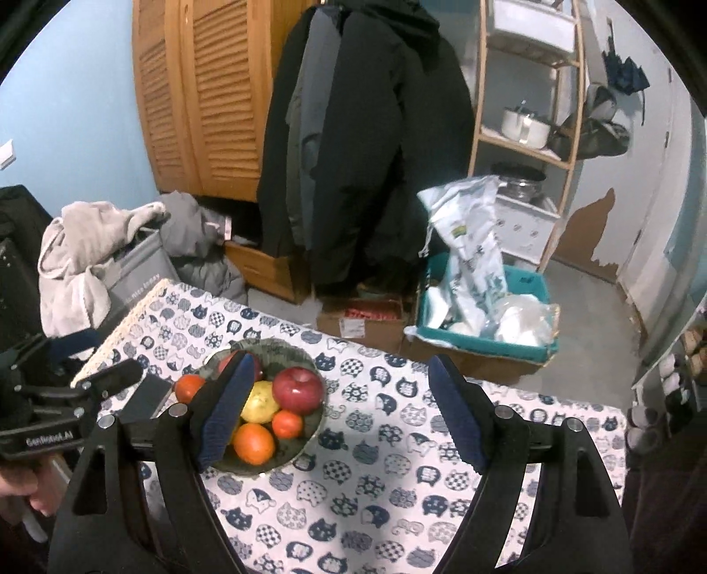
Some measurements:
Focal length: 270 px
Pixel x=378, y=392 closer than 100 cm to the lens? yep
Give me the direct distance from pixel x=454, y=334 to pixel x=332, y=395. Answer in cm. 28.5 cm
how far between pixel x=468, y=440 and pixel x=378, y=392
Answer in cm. 36.0 cm
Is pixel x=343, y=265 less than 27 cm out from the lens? nope
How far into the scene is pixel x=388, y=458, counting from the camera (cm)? 33.8 cm
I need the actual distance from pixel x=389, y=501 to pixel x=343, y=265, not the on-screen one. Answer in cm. 52.9 cm
